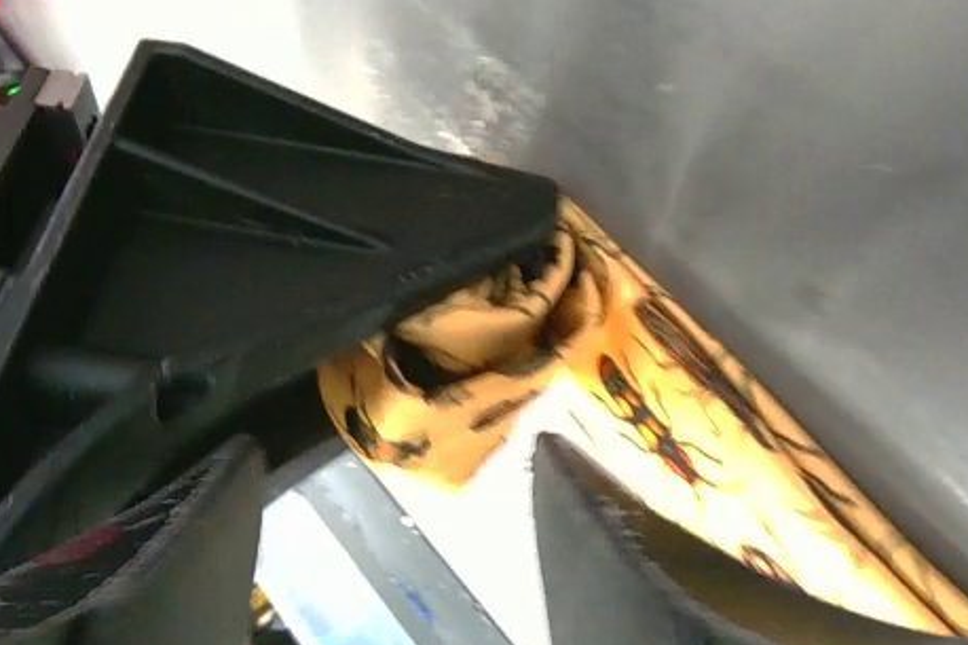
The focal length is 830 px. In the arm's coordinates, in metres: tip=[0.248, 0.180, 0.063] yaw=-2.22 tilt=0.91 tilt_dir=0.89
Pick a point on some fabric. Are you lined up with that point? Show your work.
Fabric: pixel (430, 394)
Spot straight below the gripper: (413, 441)
Offset right in the image ≈ -0.002 m
Offset up in the image ≈ 0.008 m
Image right, in the arm's axes = (cos(yaw), sin(yaw)) = (cos(-2.22), sin(-2.22)) = (-0.605, -0.797)
Image up, in the arm's axes = (-sin(yaw), cos(yaw)) = (0.797, -0.605)
Move = offset right × image right + offset up × image up = -0.002 × (-0.605, -0.797) + 0.008 × (0.797, -0.605) = (0.008, -0.003) m
Target = tip + move = (0.248, 0.180) + (0.008, -0.003) = (0.256, 0.177) m
Length of the move = √(0.008² + (-0.003)²) = 0.009 m
Lined up (within 0.02 m)? 0.009 < 0.02, so yes
